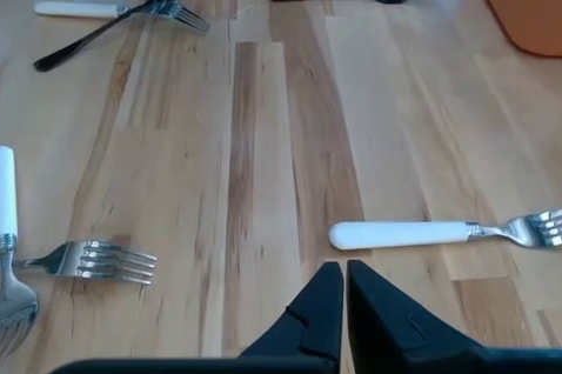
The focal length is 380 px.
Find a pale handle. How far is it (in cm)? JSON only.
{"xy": [353, 235], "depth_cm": 22.9}
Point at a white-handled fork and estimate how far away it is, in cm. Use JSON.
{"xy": [543, 229], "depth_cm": 24.4}
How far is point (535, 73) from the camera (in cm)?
34.8
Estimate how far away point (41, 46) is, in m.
0.334
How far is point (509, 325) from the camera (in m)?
0.210
